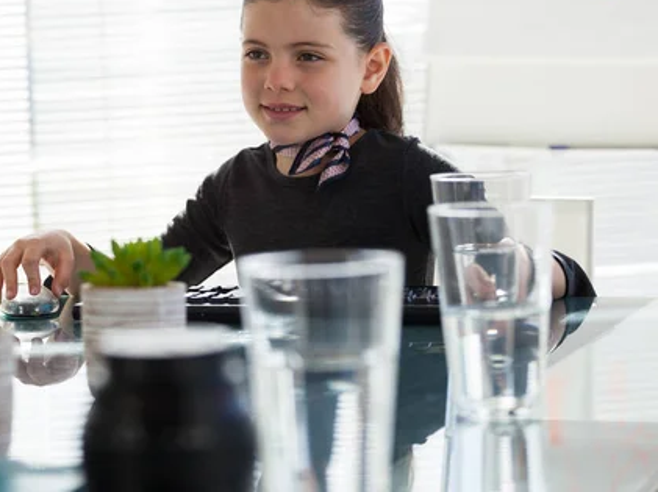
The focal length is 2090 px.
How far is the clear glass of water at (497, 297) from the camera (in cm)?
120.3
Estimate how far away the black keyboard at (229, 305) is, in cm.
160.9
